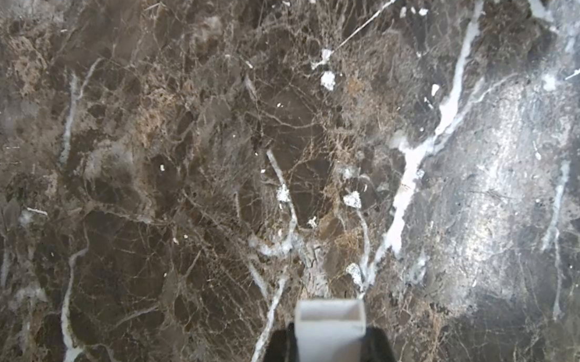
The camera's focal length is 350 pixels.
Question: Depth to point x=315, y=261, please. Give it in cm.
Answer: ~20.5cm

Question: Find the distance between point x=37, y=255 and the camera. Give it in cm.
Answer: ~23.1cm

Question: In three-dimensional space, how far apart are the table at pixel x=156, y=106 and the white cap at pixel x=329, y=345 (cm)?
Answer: ~15.9cm

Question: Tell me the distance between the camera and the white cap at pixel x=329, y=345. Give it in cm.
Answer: ~9.8cm

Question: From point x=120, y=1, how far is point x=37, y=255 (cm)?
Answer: ~14.8cm

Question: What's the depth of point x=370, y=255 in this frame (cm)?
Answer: ~19.9cm

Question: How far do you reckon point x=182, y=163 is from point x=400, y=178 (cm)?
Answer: ~12.3cm

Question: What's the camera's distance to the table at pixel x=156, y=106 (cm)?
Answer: ~20.5cm

